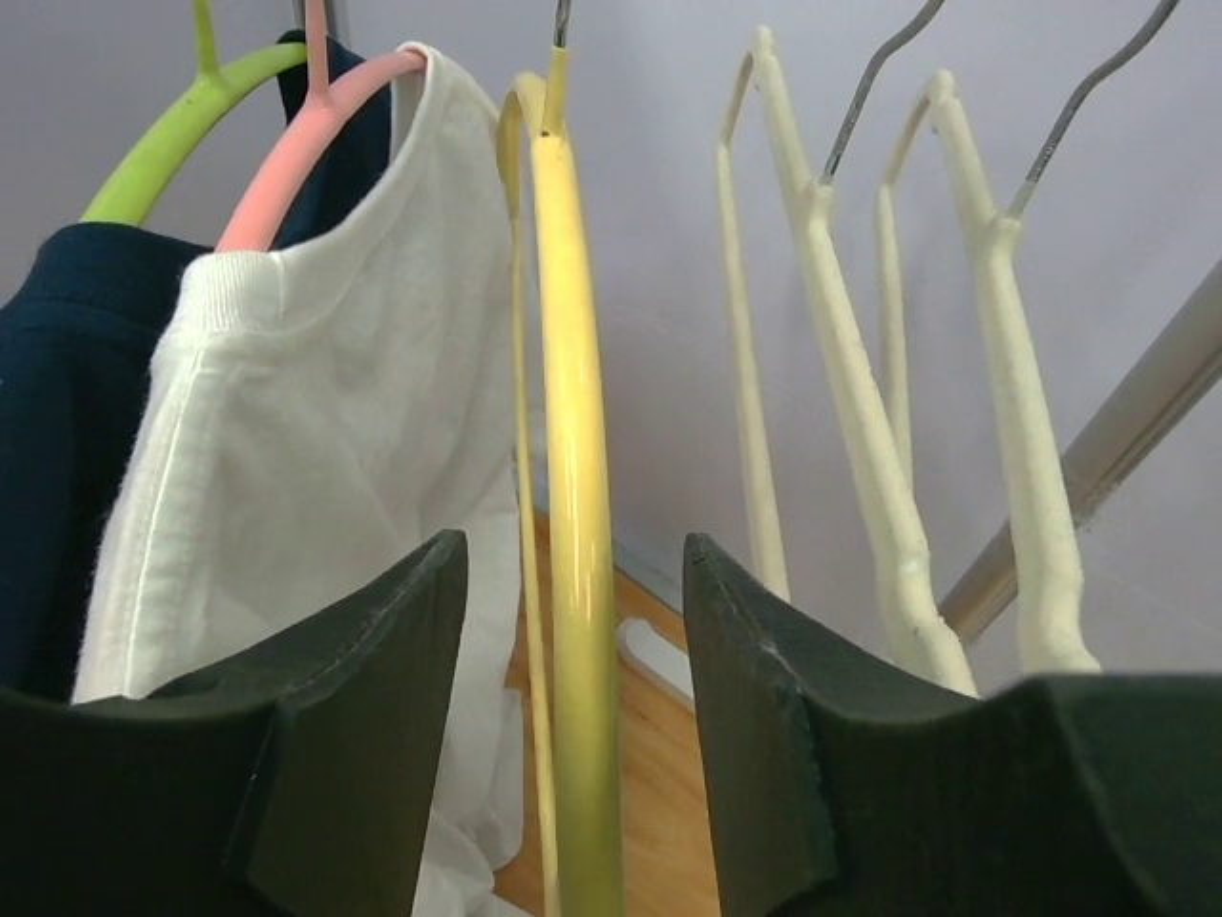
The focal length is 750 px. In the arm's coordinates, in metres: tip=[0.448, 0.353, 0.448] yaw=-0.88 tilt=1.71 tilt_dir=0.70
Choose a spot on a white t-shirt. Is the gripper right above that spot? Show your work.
White t-shirt: pixel (327, 440)
Where the gripper would land: (573, 551)
Gap right in the picture ≈ -0.067 m
Gap up in the picture ≈ 0.055 m
Picture right, in the arm's axes = (cos(yaw), sin(yaw)) = (cos(-0.88), sin(-0.88)) = (0.637, -0.771)
Picture up, in the arm's axes = (-sin(yaw), cos(yaw)) = (0.771, 0.637)
Move = gap right × picture right + gap up × picture up = -0.067 × (0.637, -0.771) + 0.055 × (0.771, 0.637) = (0.000, 0.087) m
Goal = tip + move = (0.448, 0.353) + (0.000, 0.087) = (0.448, 0.440) m
Length of the move = √(0.000² + 0.087²) = 0.087 m
Lined up (within 0.02 m)? 0.087 ≥ 0.02, so no
